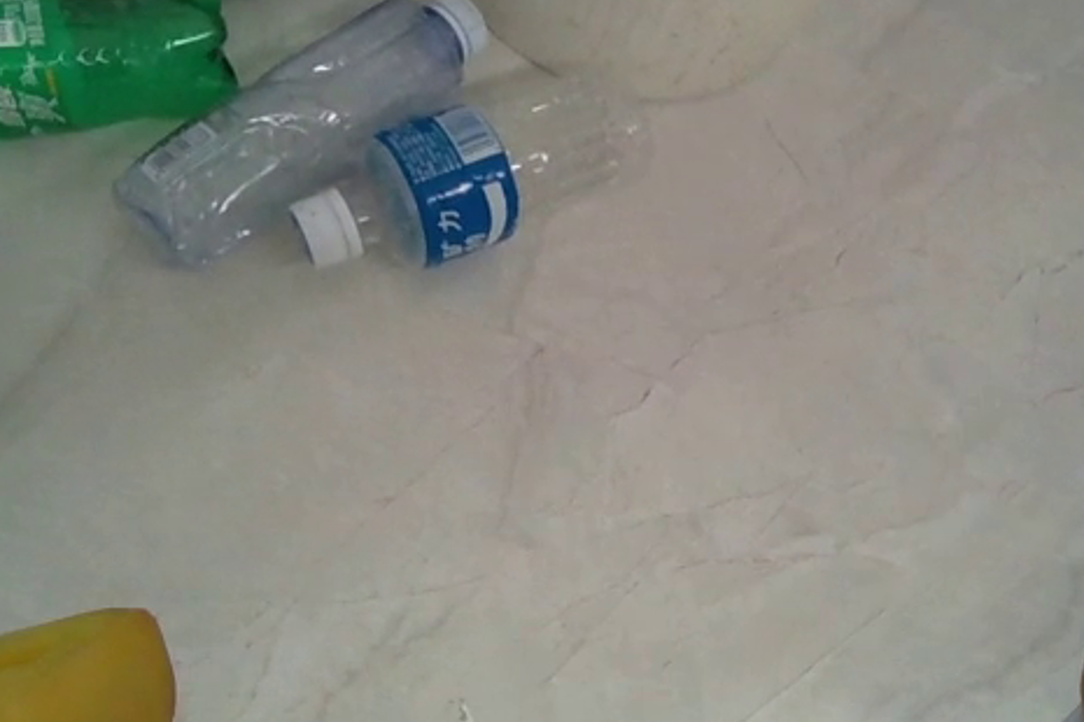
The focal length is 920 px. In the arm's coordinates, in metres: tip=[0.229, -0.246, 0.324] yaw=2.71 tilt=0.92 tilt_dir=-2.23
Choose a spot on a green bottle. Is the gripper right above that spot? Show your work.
Green bottle: at (50, 57)
Spot straight below the gripper: (410, 714)
Offset right in the image ≈ -0.166 m
Offset up in the image ≈ 0.238 m
Image right, in the arm's axes = (cos(yaw), sin(yaw)) = (cos(2.71), sin(2.71)) = (-0.908, 0.418)
Image up, in the arm's axes = (-sin(yaw), cos(yaw)) = (-0.418, -0.908)
Move = offset right * image right + offset up * image up = -0.166 * (-0.908, 0.418) + 0.238 * (-0.418, -0.908) = (0.051, -0.285) m
Target = tip + move = (0.229, -0.246) + (0.051, -0.285) = (0.280, -0.531) m
Distance to move = sqrt(0.051^2 + (-0.285)^2) = 0.290 m
Lined up (within 0.02 m)? 0.290 >= 0.02, so no
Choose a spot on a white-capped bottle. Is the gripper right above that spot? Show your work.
White-capped bottle: at (455, 185)
Spot straight below the gripper: (410, 714)
Offset right in the image ≈ -0.003 m
Offset up in the image ≈ 0.201 m
Image right, in the arm's axes = (cos(yaw), sin(yaw)) = (cos(2.71), sin(2.71)) = (-0.908, 0.418)
Image up, in the arm's axes = (-sin(yaw), cos(yaw)) = (-0.418, -0.908)
Move = offset right * image right + offset up * image up = -0.003 * (-0.908, 0.418) + 0.201 * (-0.418, -0.908) = (-0.081, -0.184) m
Target = tip + move = (0.229, -0.246) + (-0.081, -0.184) = (0.148, -0.430) m
Distance to move = sqrt((-0.081)^2 + (-0.184)^2) = 0.201 m
Lined up (within 0.02 m)? 0.201 >= 0.02, so no
